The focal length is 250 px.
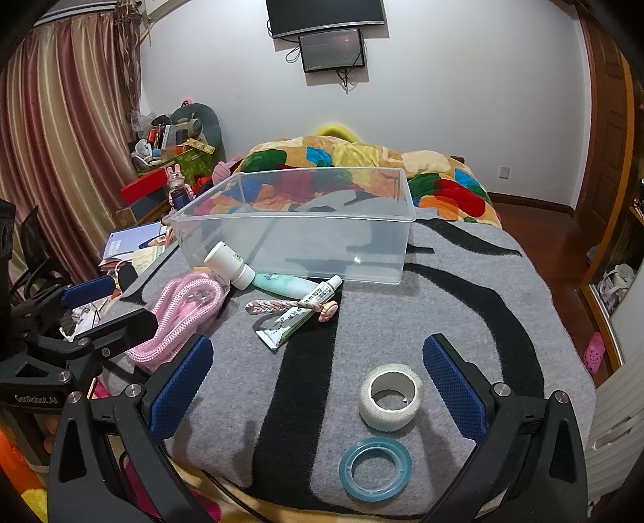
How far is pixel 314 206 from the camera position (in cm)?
36.4

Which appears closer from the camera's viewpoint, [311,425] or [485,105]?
[311,425]

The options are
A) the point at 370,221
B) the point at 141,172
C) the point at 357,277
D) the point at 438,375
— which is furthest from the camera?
the point at 141,172

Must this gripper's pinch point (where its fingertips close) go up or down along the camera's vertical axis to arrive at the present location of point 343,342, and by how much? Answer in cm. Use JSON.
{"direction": "down", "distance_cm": 2.2}

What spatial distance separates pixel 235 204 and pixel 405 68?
156.2 centimetres

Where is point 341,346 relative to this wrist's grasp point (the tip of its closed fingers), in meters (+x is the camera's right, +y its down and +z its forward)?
(0.017, 0.024, 0.053)

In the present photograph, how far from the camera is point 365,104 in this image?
1374 millimetres

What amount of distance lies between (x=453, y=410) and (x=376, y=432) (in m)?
0.072

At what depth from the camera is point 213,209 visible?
313mm

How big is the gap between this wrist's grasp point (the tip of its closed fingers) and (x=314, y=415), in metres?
0.060

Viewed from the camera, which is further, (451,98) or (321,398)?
(451,98)

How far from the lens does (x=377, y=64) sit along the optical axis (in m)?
1.159

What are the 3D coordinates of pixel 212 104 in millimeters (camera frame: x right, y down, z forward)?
(-811, -1261, 1498)

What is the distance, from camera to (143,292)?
26.1 cm

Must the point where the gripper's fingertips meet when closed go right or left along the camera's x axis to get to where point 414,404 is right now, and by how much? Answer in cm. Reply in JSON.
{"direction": "right", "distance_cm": 5.3}

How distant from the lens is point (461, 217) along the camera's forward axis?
1.779 feet

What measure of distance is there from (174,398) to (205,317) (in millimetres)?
140

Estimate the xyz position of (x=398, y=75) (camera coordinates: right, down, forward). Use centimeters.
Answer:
(52.4, -123.4, 117.9)

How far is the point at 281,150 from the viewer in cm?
77.2

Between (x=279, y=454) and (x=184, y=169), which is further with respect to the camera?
(x=184, y=169)

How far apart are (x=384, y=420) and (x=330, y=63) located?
1711 mm

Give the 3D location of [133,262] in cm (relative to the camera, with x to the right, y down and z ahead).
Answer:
(-63.3, -1.8, 69.0)

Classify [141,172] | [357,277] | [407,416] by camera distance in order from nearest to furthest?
[407,416] → [357,277] → [141,172]

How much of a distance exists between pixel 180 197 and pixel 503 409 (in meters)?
1.284

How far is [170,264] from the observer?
30.7 centimetres

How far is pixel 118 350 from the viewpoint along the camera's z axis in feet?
0.294

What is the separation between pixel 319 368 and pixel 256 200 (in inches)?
11.64
